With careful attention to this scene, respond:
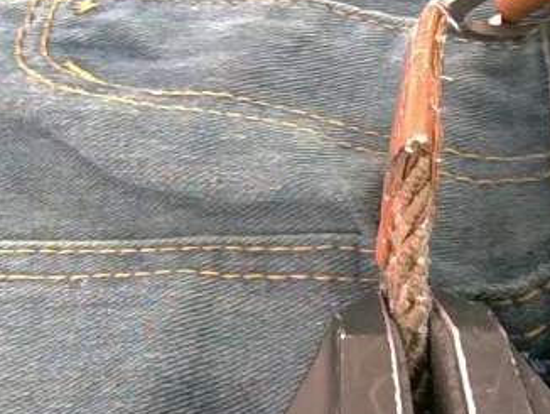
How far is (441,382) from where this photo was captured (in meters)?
0.070

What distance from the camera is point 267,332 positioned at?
0.114 meters

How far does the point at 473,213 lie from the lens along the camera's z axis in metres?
0.114

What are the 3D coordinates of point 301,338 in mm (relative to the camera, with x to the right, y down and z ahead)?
(4, 22, 113)

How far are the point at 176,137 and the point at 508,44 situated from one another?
0.231 feet

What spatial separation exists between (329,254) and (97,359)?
0.044m

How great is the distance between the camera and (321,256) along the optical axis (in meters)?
0.119

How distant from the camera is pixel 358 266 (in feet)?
0.382

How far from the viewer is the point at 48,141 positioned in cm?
14.8

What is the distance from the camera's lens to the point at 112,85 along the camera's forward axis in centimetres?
15.2

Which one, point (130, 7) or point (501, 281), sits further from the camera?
point (130, 7)

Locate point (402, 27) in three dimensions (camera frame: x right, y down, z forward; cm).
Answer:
(2.7, -3.8, 14.5)

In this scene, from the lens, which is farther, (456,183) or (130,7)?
(130,7)

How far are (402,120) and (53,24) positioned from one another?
0.111m

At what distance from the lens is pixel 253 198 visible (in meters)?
0.127

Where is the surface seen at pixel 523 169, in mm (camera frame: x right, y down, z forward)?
(44, -7, 116)

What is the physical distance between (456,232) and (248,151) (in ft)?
0.143

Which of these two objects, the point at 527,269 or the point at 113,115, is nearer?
the point at 527,269

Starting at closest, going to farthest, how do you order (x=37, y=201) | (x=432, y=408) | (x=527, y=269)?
(x=432, y=408) → (x=527, y=269) → (x=37, y=201)

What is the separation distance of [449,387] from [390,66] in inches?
3.33

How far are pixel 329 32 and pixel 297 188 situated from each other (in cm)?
4.1

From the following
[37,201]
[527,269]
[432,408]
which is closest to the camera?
[432,408]

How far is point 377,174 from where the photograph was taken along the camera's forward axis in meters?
0.123
